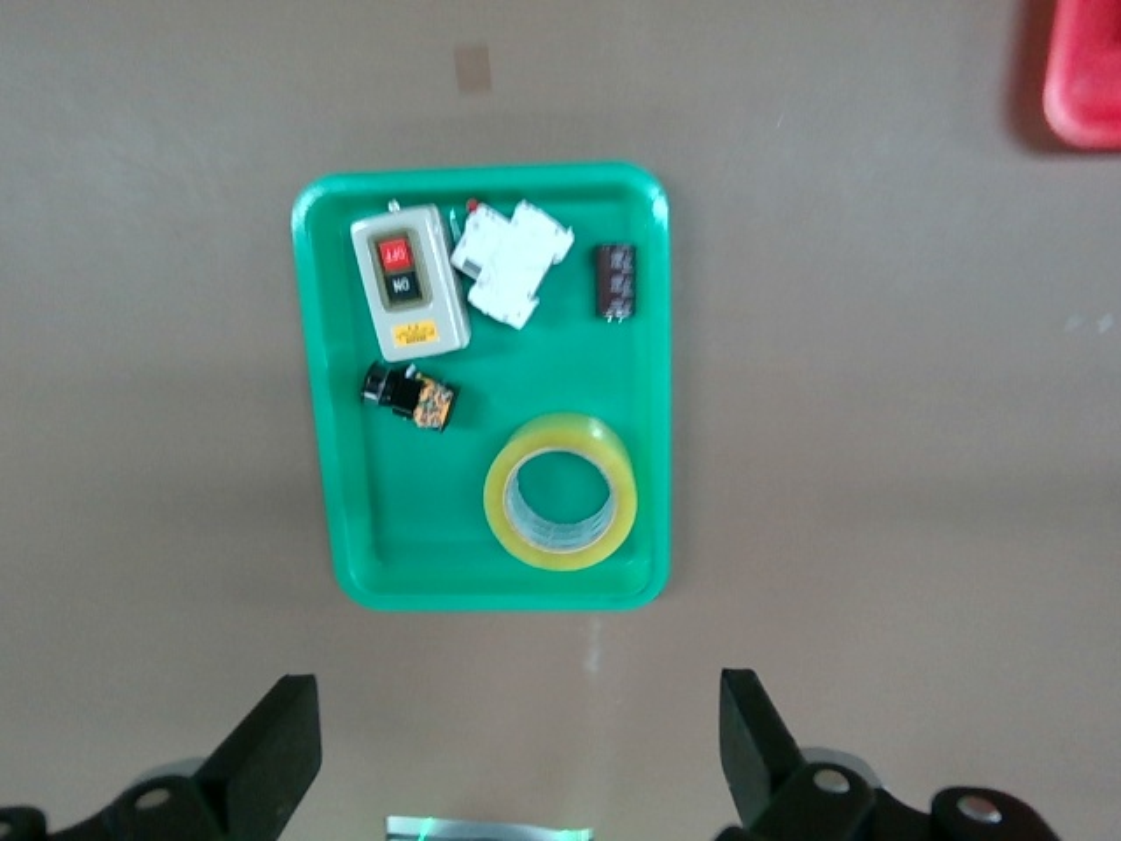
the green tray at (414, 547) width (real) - 10.4 inches
